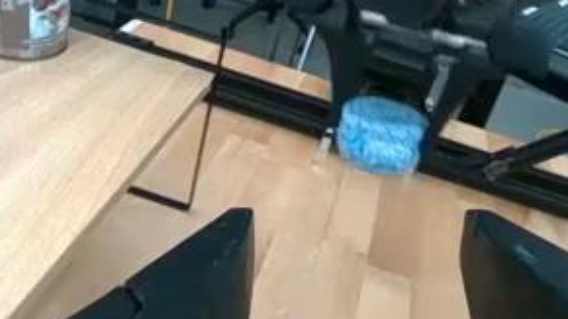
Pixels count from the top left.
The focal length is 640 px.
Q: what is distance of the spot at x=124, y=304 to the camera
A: The range from the camera to the spot at x=124, y=304 is 7.1cm.
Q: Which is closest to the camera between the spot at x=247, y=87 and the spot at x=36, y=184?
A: Between the spot at x=36, y=184 and the spot at x=247, y=87, the nearer to the camera turns out to be the spot at x=36, y=184.
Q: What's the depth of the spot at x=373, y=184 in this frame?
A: The spot at x=373, y=184 is at a depth of 74.3cm.
